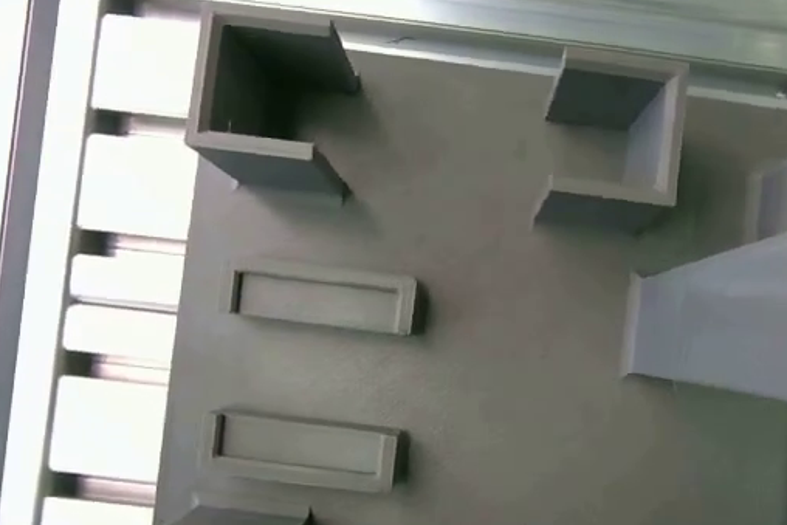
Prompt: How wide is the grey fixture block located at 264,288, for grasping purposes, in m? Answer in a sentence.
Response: A gripper closing on the grey fixture block located at 264,288 needs an opening of about 0.017 metres.

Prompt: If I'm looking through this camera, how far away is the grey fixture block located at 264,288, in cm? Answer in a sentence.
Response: In camera coordinates, the grey fixture block located at 264,288 has a depth of 18.3 centimetres.

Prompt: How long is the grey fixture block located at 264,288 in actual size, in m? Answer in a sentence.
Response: At full length, the grey fixture block located at 264,288 measures close to 0.056 metres.

